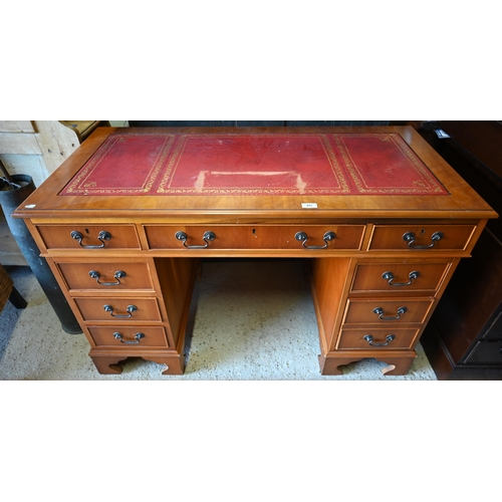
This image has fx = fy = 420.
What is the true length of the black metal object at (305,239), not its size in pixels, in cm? 9.9
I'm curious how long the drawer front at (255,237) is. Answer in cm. 54.7
